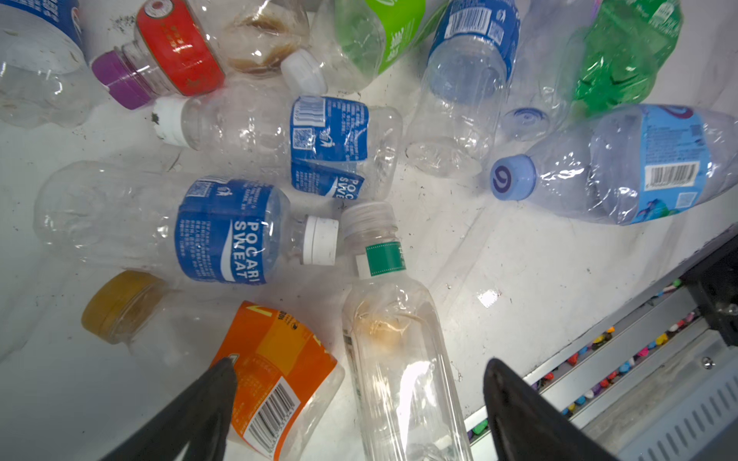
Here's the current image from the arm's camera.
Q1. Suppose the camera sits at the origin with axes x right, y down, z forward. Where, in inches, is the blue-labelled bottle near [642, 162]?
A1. (8.6, -1.8, 7.9)

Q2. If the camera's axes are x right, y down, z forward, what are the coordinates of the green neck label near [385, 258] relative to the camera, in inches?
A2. (0.6, 0.8, 6.8)

